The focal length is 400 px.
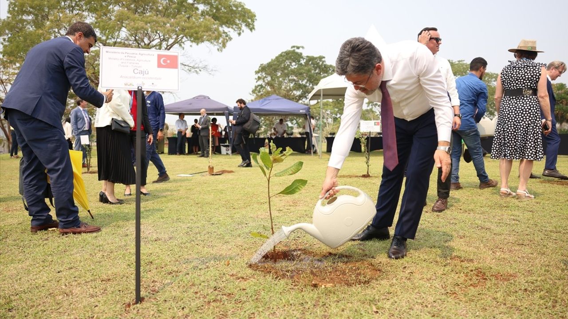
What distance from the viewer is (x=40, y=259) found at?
2.90 meters

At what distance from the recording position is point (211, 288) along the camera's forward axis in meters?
2.32

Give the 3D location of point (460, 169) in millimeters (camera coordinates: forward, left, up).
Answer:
(9016, -3967, -235)

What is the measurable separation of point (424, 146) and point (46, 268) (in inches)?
107

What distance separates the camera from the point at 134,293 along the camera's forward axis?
227 centimetres

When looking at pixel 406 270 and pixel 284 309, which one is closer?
pixel 284 309

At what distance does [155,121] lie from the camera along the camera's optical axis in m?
7.15

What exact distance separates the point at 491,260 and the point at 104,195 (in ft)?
14.6

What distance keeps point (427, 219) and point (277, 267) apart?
6.72 feet

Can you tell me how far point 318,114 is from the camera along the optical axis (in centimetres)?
3975

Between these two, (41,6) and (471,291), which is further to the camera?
(41,6)

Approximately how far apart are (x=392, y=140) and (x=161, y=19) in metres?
18.9

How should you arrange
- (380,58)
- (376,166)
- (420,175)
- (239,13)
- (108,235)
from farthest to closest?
(239,13) > (376,166) > (108,235) > (420,175) > (380,58)

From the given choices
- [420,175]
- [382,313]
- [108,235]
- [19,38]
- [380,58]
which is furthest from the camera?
[19,38]

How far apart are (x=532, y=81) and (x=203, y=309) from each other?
4860 millimetres

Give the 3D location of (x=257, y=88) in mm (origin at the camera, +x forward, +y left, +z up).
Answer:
(43344, 2903, 7701)

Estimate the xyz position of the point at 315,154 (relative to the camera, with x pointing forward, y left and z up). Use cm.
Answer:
(1714, -136, 20)

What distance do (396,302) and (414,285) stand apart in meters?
0.27

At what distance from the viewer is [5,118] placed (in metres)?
3.55

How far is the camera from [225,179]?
7.86m

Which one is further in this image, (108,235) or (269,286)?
(108,235)

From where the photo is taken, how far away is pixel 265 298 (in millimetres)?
2145

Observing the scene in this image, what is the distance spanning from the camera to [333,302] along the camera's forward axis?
2.10 meters
